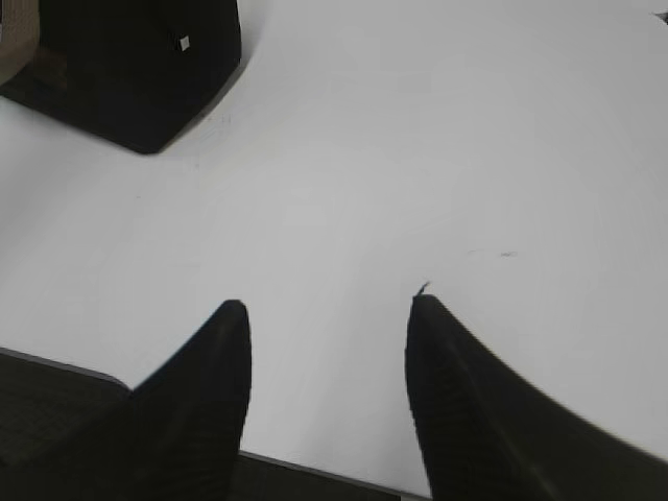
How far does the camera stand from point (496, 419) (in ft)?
0.24

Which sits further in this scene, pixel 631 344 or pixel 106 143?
pixel 106 143

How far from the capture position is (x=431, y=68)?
0.45 m

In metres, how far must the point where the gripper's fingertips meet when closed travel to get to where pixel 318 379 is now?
0.19

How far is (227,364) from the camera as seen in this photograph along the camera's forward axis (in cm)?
9.4

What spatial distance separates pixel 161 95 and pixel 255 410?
0.24 meters

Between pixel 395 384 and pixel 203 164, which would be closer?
pixel 395 384

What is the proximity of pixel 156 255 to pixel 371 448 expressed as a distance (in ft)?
0.61

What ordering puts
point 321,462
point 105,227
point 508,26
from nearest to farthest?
point 321,462 → point 105,227 → point 508,26

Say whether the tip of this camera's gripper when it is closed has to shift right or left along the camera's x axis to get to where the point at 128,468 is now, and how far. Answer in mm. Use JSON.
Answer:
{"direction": "left", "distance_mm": 23}

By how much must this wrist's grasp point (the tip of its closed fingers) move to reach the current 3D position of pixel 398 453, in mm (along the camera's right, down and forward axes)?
(35, 97, 162)

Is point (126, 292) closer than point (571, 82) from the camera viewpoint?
Yes

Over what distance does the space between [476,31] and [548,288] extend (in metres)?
0.27

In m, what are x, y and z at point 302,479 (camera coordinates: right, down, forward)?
(-0.018, 0.132, 0.274)

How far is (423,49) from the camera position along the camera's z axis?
467 millimetres

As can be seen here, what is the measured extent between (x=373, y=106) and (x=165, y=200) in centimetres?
18.3

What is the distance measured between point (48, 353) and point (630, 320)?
1.183ft

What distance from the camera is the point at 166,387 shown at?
0.08m

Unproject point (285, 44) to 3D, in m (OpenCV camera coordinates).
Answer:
(-0.046, -0.170, 0.467)

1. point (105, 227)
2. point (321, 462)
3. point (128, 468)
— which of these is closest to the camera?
point (128, 468)

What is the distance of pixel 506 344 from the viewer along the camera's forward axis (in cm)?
31.9

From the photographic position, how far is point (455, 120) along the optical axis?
16.57 inches

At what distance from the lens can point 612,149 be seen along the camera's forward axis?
407 millimetres

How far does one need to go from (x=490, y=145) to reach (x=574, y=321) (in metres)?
0.15

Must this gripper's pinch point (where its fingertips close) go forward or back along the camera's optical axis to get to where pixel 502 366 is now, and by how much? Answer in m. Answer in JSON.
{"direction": "back", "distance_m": 0.032}

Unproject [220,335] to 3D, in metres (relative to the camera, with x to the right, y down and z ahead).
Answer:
(-0.022, 0.020, 0.097)

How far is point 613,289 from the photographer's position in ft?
1.12
